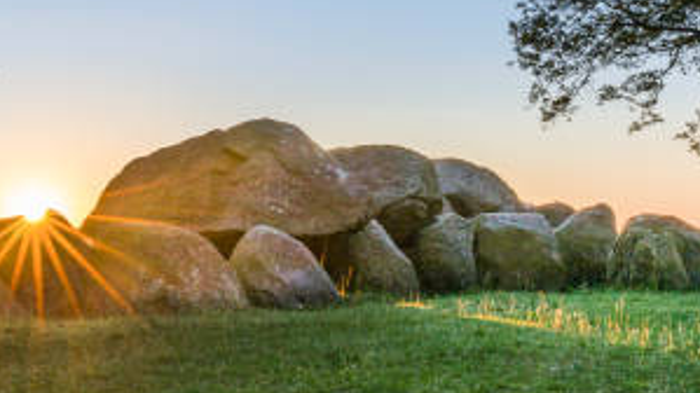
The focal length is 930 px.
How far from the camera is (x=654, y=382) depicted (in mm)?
7671

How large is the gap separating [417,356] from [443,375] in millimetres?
788

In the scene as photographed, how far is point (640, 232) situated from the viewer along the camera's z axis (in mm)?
16341

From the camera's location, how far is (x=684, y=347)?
367 inches

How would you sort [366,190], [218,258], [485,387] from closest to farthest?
[485,387]
[218,258]
[366,190]

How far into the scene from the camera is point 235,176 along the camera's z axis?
15.1m

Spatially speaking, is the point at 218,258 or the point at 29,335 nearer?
the point at 29,335

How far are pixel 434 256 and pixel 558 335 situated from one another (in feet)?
21.3

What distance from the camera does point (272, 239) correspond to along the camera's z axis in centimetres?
1321

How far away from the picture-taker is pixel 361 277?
15.0 m

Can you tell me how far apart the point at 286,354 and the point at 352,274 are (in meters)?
6.37

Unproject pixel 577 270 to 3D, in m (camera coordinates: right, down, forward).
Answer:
(3.86, 1.26, 16.71)

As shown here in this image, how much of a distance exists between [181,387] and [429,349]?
250cm

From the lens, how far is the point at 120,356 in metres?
8.83

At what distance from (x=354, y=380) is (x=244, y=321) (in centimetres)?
325

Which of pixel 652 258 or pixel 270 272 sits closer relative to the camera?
pixel 270 272

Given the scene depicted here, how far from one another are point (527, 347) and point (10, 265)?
273 inches

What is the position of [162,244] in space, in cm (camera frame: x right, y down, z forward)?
(-250, 64, 1227)

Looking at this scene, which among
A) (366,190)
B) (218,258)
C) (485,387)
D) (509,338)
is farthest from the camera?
(366,190)

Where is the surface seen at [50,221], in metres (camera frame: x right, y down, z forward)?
(-4.32, 0.36, 13.09)

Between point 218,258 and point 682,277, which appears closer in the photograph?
point 218,258

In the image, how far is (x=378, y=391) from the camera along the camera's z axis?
295 inches

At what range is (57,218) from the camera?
43.2 feet
